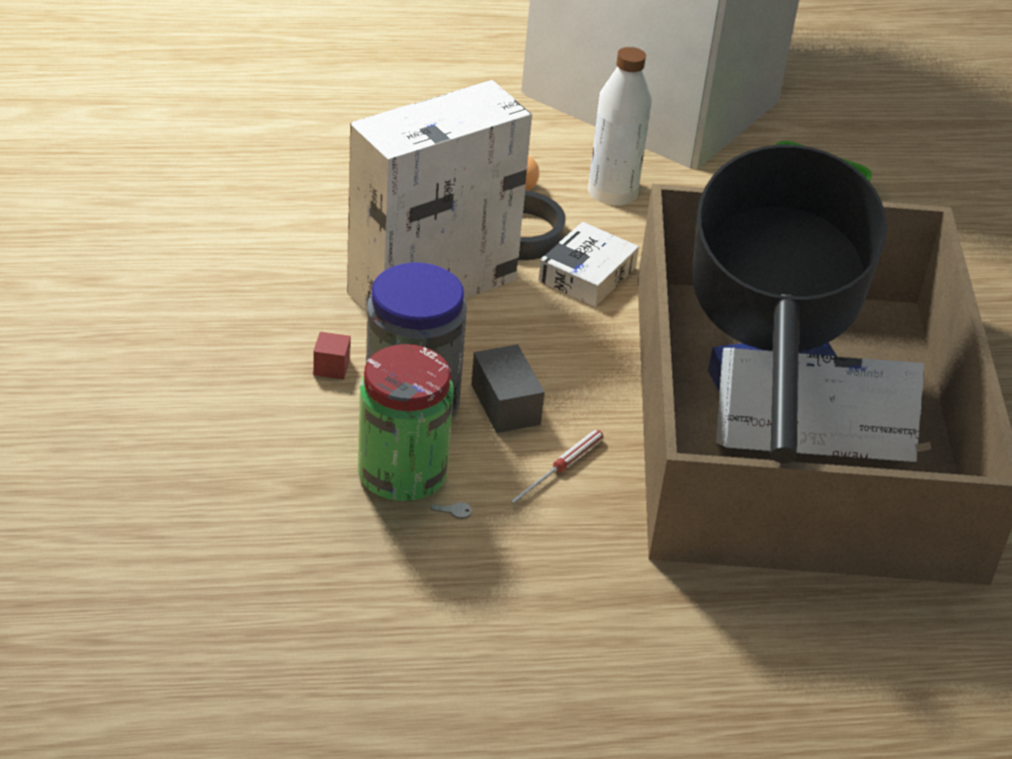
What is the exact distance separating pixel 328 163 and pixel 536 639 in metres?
0.709

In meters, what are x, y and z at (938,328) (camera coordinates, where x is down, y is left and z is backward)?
(-0.050, -0.427, -1.747)

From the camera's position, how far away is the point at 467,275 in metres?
1.772

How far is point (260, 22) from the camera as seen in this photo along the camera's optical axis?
2175 millimetres

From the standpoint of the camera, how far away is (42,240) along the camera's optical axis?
1812mm

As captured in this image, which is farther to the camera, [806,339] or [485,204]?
[485,204]

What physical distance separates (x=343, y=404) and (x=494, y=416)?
0.143m

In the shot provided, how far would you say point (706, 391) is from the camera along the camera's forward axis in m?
1.705

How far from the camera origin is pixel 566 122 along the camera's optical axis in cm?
205.5

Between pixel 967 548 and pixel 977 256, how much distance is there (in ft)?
1.641

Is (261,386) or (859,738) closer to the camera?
(859,738)

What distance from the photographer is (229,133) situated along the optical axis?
6.513 feet

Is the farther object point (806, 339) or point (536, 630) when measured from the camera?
point (806, 339)

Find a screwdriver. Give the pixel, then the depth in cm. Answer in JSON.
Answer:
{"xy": [567, 459], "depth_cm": 160.7}

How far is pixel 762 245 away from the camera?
1.688m

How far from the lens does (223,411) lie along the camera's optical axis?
163.8cm

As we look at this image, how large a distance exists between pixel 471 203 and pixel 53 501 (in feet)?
1.599

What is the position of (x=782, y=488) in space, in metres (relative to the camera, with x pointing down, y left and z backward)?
(0.091, -0.230, -1.474)
